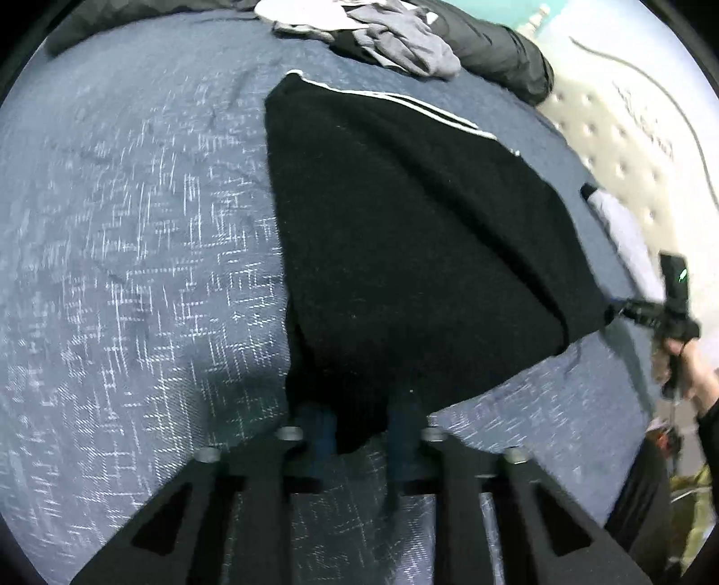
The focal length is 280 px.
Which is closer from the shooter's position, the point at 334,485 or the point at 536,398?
the point at 334,485

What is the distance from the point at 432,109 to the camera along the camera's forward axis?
0.257 m

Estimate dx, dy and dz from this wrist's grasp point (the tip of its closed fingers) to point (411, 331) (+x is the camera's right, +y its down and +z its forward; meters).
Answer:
(0.027, -0.021, 0.016)

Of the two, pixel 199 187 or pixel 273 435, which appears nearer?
pixel 273 435

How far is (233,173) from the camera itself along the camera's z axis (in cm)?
14.8

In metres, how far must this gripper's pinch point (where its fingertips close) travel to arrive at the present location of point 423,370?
0.035

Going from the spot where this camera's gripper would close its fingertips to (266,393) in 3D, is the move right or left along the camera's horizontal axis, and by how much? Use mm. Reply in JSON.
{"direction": "left", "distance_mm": 44}

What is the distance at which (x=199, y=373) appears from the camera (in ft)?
0.362

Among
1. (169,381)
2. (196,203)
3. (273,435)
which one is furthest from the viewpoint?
(196,203)

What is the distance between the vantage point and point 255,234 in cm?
14.2

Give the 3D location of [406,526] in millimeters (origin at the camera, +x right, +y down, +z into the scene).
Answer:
(24, 116, 110)

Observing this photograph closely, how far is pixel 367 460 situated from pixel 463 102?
62.4cm

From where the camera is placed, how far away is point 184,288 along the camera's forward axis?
0.388 ft

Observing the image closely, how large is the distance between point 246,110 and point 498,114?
639 mm

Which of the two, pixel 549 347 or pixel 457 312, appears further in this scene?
pixel 549 347

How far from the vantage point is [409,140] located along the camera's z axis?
198 mm

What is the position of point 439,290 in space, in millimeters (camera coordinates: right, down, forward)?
(47, -10, 163)

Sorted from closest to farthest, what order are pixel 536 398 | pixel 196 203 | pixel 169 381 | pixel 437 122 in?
pixel 169 381 → pixel 196 203 → pixel 536 398 → pixel 437 122

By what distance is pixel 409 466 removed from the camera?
2.56 inches

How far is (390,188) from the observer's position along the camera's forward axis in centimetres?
17.8

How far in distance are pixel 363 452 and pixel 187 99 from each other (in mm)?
301

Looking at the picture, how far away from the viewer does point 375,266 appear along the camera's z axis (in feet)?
0.508

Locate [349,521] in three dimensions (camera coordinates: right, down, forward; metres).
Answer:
(-0.006, 0.104, 0.105)

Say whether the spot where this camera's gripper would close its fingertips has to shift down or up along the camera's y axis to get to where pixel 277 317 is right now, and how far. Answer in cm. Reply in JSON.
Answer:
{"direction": "up", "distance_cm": 2.9}

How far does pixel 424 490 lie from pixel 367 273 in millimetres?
114

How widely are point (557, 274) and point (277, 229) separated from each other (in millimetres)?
260

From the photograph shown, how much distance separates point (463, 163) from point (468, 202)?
0.229 ft
